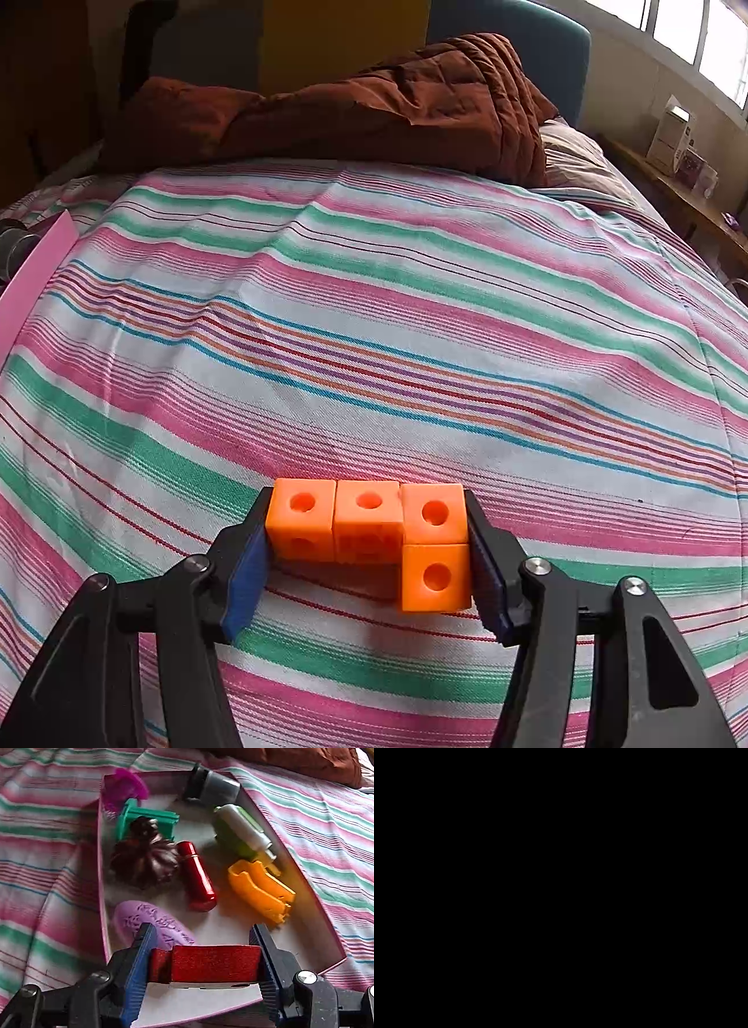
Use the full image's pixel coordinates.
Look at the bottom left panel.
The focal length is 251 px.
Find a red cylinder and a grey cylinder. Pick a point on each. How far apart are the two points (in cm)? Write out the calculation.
Red cylinder: pixel (198, 876), depth ≈ 22.4 cm
Grey cylinder: pixel (211, 787), depth ≈ 30.3 cm
Gap across the image ≈ 10.8 cm
Depth gap = 30.3 − 22.4 = 7.9 cm
Straight-line distance = √(gap across the image² + depth gap²) = √(10.8² + 7.9²) = 13.4 cm
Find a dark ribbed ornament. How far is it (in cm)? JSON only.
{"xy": [145, 857], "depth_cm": 20.7}
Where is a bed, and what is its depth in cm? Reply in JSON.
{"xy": [0, 856], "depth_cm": 22.6}
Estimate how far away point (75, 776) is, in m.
0.345
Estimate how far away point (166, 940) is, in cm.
17.1
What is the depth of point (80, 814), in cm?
29.2
